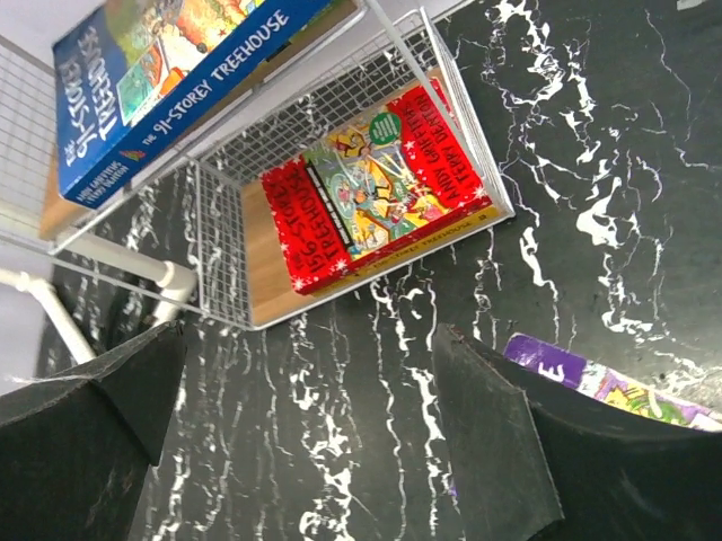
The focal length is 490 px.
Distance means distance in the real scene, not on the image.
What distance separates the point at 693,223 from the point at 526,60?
215 mm

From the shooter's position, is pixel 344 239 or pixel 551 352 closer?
pixel 551 352

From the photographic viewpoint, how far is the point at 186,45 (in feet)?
0.786

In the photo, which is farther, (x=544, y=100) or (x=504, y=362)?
(x=544, y=100)

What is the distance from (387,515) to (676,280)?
28.5cm

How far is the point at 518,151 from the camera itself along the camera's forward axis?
0.446m

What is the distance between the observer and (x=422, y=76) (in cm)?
28.1

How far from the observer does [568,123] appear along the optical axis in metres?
0.430

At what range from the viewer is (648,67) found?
408mm

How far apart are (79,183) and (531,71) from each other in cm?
39.7

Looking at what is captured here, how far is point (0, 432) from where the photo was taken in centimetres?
6.3

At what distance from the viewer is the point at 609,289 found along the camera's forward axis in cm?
37.3

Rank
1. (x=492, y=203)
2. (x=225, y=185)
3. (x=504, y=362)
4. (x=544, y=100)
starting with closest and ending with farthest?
1. (x=504, y=362)
2. (x=492, y=203)
3. (x=544, y=100)
4. (x=225, y=185)

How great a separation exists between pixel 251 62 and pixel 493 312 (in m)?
0.277

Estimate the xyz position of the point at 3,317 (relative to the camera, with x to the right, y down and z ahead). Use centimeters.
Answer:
(-61.1, 8.0, 79.1)

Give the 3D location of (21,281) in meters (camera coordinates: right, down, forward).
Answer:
(-0.584, 0.018, 0.800)

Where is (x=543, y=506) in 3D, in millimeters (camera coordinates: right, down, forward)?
(27, 35, 74)

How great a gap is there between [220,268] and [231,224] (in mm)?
60

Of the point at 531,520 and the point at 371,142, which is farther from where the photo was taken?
the point at 371,142

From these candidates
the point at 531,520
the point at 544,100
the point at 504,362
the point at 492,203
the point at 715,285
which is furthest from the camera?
the point at 544,100

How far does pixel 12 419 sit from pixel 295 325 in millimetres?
454

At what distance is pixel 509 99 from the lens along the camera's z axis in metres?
0.467

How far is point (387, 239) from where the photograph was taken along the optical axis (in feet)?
1.395
